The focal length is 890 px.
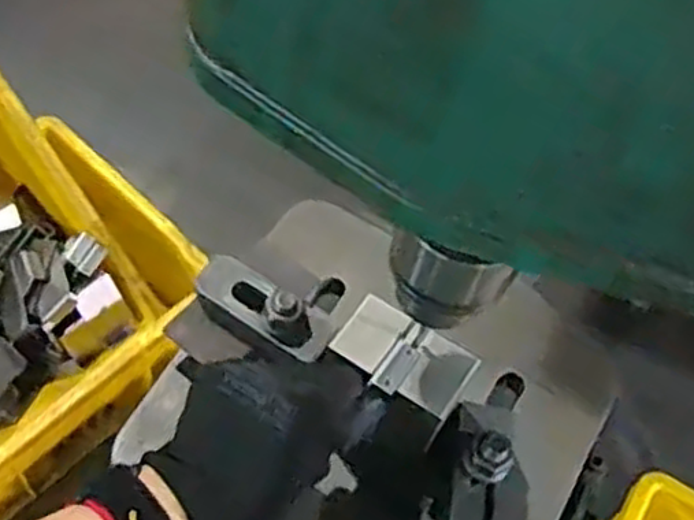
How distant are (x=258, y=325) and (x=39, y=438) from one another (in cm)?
26.7

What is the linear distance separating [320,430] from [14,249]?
0.428m

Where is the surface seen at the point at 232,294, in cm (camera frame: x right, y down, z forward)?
(-7.0, 2.1, 53.8)

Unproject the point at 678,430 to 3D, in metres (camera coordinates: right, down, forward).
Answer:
(0.312, 0.162, 0.869)

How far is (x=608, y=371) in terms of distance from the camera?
0.912 m

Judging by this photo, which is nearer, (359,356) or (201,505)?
(201,505)

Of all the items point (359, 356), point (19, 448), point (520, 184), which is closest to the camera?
point (520, 184)

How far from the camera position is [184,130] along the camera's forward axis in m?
0.958

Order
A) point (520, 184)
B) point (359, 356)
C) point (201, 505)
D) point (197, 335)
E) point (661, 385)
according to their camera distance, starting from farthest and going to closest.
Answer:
point (661, 385), point (197, 335), point (359, 356), point (201, 505), point (520, 184)

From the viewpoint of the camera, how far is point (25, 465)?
0.687 m

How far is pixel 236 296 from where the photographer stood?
53.8 cm

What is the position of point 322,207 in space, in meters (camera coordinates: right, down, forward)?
(-0.017, -0.036, 0.612)

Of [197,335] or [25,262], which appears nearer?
[197,335]

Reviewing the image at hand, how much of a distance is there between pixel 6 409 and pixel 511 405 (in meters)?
0.427

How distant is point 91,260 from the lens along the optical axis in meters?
0.735

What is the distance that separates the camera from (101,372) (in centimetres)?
72.0

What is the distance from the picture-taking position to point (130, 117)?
3.331 feet

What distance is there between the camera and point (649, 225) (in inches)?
8.00

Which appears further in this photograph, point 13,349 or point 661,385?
point 661,385

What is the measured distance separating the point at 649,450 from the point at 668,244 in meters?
0.735

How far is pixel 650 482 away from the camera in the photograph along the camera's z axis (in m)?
0.724

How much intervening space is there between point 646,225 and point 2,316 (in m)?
0.663

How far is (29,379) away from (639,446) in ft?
1.908
